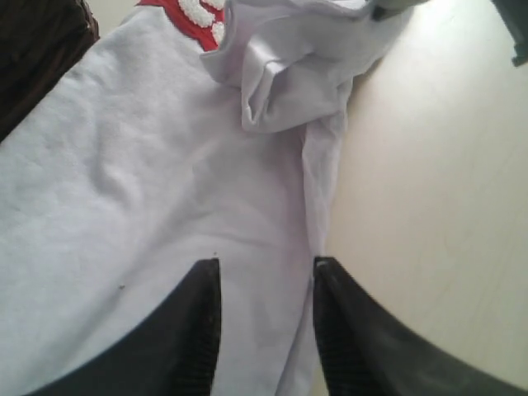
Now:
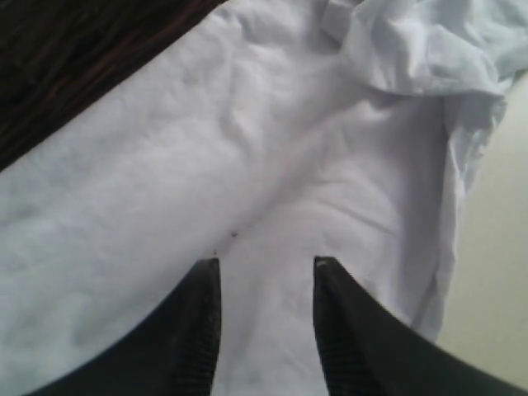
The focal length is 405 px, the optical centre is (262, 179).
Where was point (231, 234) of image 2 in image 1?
[118, 287]
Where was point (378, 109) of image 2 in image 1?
[238, 139]
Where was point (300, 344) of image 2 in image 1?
hidden
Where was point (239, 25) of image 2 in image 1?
[94, 83]
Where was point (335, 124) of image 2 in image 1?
[204, 158]
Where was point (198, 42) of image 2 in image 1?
[54, 107]
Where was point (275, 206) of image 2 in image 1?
[161, 247]
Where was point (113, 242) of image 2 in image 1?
[2, 322]
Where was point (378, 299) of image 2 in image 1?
[268, 310]
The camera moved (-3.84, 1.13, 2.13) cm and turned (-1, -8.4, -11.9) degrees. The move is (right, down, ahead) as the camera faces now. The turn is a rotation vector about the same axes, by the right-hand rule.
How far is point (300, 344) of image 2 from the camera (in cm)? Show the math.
Match in image 1: hidden, so can't triangulate
Depth by eye: about 20.6 cm
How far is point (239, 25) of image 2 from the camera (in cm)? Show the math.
Match in image 1: (94, 83)
Lens distortion: small
Corrected for the turn = (94, 83) rotated by (1, 8.4, 11.9) degrees = (182, 55)
Shift in x = 182 - 239 = -57 px
Pixels from centre = 182 - 262 = -80 px
Depth = (focal length * move right - pixels from centre * move ahead) / shift = (405 * (-3.84) - (-80) * 2.13) / (-57) = (-1555.2 - (-170.4)) / (-57) = -1384.8 / (-57) = 24.3 cm
